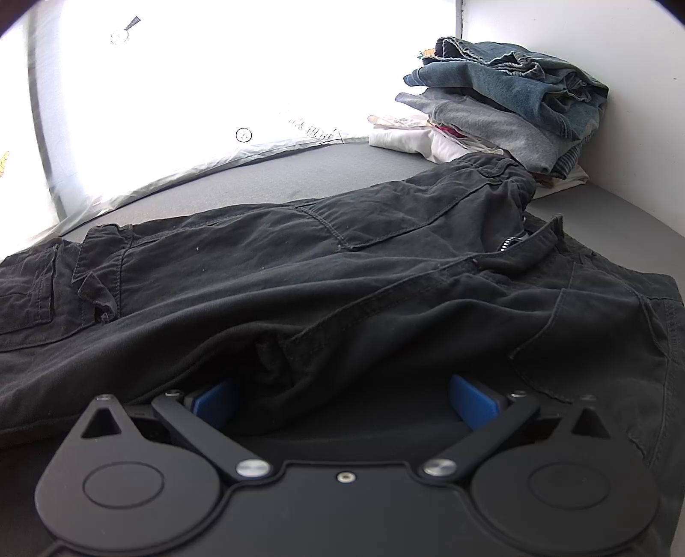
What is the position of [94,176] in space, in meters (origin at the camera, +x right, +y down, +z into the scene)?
(-0.395, -0.187, 0.349)

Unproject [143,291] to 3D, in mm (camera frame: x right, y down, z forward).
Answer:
(-132, -3, 174)

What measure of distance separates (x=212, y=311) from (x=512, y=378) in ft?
0.460

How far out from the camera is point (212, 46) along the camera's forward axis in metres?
0.342

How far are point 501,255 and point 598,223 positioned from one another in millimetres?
298

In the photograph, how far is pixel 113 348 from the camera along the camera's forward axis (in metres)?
0.099

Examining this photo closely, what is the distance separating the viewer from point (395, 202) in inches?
10.03

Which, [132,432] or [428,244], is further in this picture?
[428,244]

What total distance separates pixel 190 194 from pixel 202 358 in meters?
0.368

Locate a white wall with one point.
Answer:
(599, 39)

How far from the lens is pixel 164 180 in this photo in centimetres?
41.7

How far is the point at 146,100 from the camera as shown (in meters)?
0.335

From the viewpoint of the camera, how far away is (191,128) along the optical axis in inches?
16.49

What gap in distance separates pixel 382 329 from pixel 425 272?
1.73 inches

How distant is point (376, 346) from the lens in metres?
0.130

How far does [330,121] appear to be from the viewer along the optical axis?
1.828ft

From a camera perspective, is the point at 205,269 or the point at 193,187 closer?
the point at 205,269

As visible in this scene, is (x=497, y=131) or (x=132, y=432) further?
(x=497, y=131)
